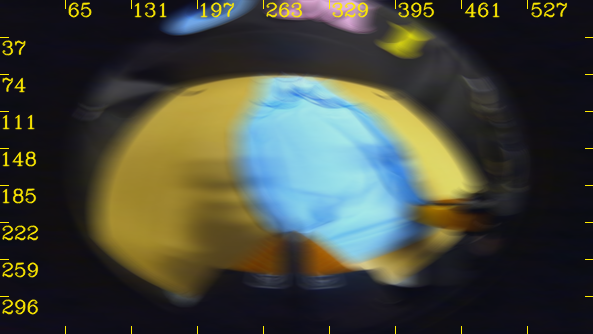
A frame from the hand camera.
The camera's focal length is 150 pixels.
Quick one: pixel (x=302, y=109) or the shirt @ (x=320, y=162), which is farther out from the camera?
pixel (x=302, y=109)
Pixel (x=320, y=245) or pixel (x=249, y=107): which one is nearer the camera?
pixel (x=320, y=245)
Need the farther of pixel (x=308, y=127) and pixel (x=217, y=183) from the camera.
pixel (x=308, y=127)
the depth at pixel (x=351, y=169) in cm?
approx. 20.5 cm
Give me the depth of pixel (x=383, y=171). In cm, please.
approx. 20.8 cm
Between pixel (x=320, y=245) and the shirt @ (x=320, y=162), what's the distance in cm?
approx. 13.0 cm
